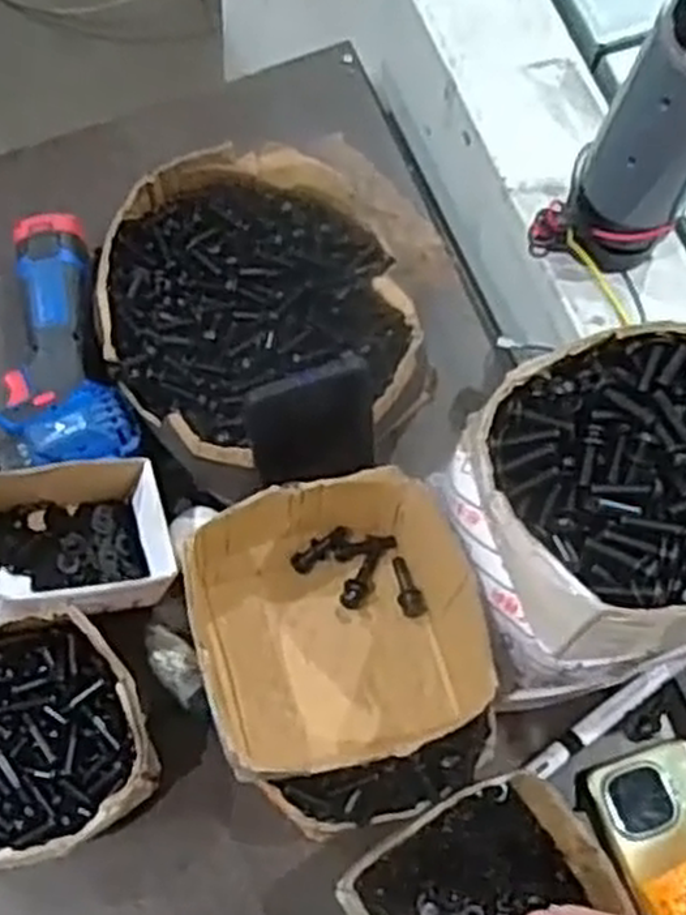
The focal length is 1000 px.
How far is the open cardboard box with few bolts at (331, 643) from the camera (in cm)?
57.4
